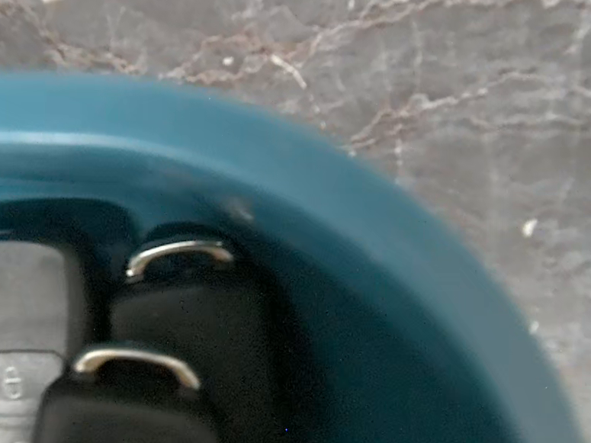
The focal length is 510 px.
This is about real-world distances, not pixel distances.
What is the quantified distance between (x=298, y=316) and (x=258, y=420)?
2.0 cm

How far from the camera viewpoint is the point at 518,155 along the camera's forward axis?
0.124 metres

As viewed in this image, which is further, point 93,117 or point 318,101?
point 318,101

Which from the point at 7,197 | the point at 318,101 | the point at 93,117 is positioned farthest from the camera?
the point at 318,101

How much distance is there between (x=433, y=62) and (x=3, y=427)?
0.351 ft

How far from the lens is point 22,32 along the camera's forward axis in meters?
0.098

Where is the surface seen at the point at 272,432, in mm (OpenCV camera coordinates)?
(-4, 37, 97)

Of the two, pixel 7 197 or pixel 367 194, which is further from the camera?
pixel 7 197

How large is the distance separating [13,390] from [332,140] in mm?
79

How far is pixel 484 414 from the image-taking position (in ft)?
0.177

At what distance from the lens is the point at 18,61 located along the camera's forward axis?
98 millimetres

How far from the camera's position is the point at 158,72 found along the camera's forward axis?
0.345 ft

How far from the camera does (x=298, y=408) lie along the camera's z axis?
0.331ft

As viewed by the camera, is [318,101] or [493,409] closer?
[493,409]

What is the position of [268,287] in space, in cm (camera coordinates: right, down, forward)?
(-0.5, 1.1, 9.8)

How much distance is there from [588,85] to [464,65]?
2.3 cm

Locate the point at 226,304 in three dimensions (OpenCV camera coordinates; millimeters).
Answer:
(-13, 14, 94)

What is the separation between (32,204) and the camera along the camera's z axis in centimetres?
9.1

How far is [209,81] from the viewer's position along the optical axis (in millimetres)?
108

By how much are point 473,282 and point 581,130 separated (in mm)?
87

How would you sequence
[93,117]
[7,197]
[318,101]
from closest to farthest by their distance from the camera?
[93,117], [7,197], [318,101]

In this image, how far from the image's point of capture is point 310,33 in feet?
0.368

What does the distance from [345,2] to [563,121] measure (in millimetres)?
48
